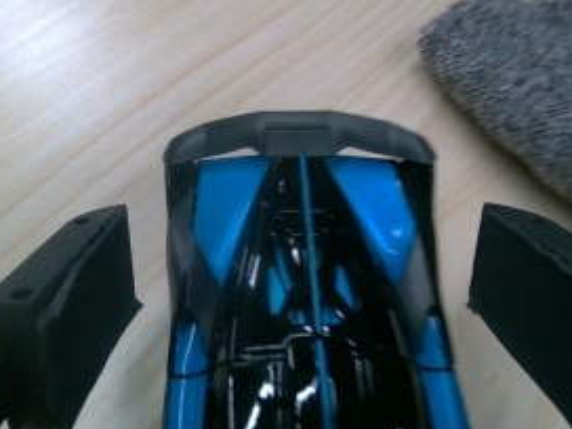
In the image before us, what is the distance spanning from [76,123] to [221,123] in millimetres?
69

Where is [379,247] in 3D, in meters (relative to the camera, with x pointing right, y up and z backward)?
(0.021, -0.007, -0.104)

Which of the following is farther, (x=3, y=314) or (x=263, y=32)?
(x=263, y=32)

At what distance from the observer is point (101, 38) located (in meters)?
0.177

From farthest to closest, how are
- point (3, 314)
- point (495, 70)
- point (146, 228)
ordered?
point (495, 70) > point (146, 228) > point (3, 314)

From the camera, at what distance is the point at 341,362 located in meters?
0.091

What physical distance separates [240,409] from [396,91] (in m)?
0.133

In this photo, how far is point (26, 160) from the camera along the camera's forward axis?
0.477ft

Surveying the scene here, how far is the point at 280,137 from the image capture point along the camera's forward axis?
11.2cm

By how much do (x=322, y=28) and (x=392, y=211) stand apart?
0.116 m

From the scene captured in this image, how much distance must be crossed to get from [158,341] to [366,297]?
0.059 meters

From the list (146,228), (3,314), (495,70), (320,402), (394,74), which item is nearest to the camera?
(3,314)

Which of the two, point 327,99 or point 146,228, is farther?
point 327,99

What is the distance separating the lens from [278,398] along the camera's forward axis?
8.7cm

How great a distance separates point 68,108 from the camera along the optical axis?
158mm

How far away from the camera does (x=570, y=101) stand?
0.474 ft

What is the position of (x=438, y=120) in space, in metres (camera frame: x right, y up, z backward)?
(0.056, 0.034, -0.170)

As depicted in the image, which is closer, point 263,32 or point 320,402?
point 320,402

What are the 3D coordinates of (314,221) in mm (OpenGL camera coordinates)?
(6, -2, -105)

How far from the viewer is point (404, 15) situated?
0.200 metres

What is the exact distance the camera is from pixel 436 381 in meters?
0.093

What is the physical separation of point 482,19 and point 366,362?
13.4 cm

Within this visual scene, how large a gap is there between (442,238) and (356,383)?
2.78 inches
